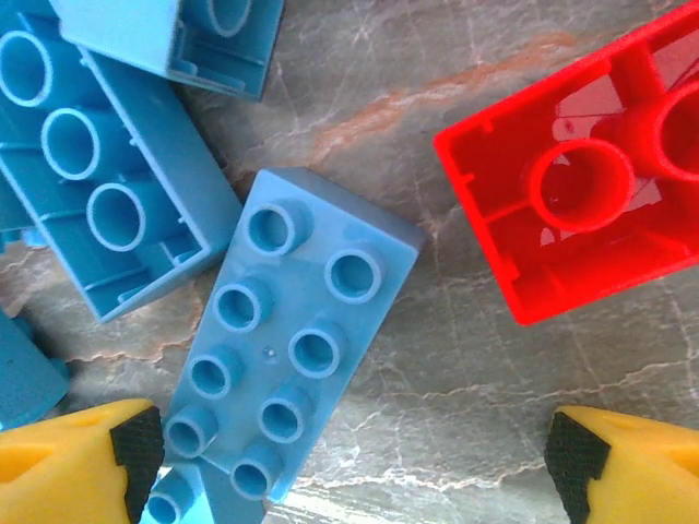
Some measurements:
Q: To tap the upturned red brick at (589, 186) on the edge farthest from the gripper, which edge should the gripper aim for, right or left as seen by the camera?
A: right
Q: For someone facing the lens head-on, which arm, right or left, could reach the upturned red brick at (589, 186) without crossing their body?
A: left
